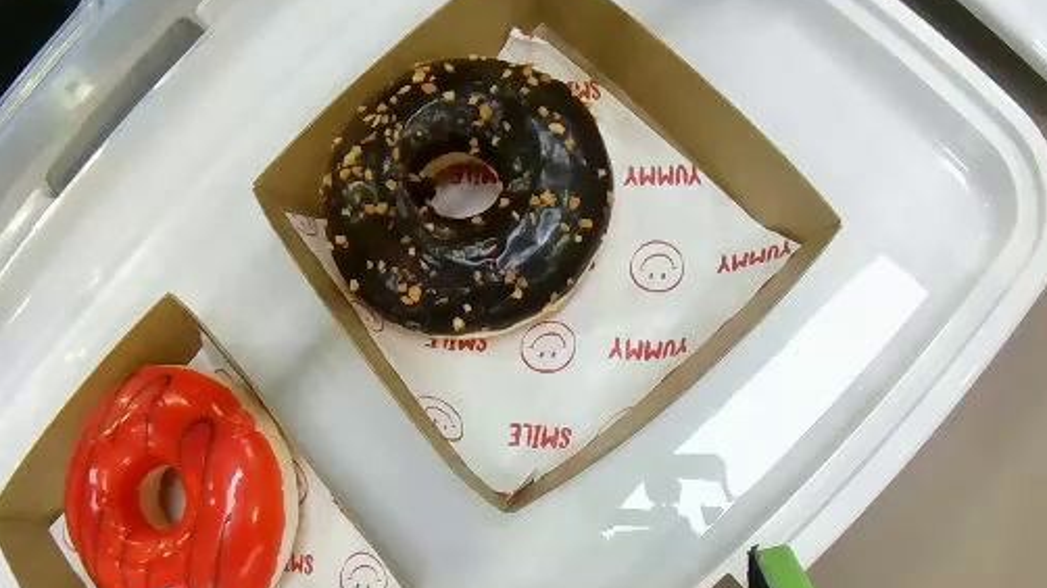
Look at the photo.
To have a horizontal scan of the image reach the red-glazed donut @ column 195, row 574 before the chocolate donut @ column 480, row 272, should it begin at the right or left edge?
left
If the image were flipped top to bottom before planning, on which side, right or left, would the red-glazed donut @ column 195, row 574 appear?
left
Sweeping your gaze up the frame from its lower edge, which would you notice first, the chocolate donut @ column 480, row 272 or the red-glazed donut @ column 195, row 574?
the red-glazed donut
